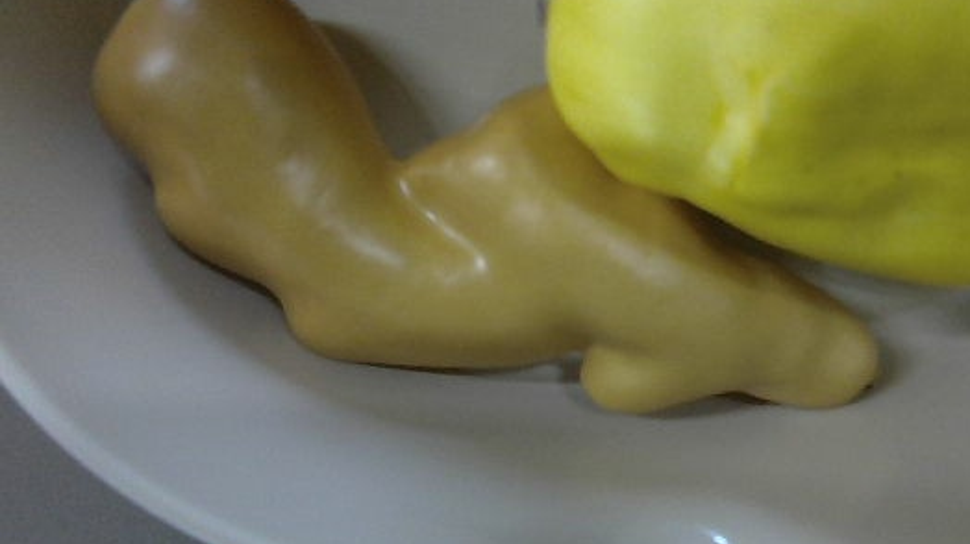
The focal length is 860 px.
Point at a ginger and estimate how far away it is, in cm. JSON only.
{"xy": [484, 252], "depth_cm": 13.2}
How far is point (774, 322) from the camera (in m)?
0.133
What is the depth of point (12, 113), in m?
0.128
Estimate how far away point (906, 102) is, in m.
0.105
